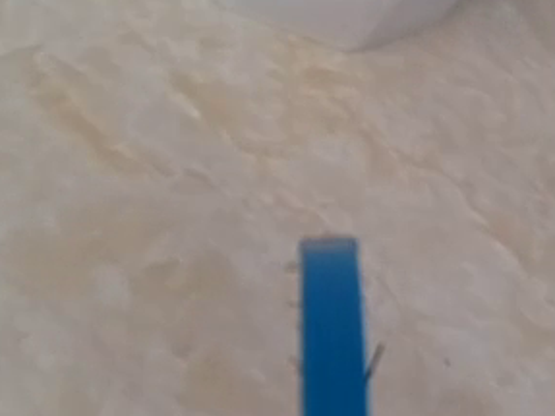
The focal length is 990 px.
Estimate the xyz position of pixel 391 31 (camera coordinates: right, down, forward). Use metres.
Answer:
(0.053, -0.083, 0.459)

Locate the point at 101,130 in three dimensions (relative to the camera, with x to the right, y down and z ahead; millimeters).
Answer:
(-68, -30, 381)

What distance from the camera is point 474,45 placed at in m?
0.49

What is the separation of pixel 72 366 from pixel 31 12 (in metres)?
0.16

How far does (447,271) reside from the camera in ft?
1.31

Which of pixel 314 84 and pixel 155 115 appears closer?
pixel 155 115

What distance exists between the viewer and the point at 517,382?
37.8 cm

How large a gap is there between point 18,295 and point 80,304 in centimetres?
2.1

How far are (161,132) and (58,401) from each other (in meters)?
0.12

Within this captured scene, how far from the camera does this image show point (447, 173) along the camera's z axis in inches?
17.01

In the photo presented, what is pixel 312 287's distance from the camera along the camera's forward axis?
12.3 cm

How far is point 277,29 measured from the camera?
44.8 centimetres

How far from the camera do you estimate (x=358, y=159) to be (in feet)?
1.37

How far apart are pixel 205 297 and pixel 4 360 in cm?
7.7

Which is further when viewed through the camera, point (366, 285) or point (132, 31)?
point (132, 31)

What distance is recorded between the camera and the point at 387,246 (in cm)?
39.6

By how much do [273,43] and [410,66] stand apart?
6.9 centimetres

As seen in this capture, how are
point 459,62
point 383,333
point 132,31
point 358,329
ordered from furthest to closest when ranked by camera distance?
point 459,62
point 132,31
point 383,333
point 358,329

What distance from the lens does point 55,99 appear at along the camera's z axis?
382 millimetres

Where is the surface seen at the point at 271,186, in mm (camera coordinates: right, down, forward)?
(-2, -8, 393)

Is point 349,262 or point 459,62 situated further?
point 459,62

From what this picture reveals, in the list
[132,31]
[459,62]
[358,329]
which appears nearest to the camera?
[358,329]
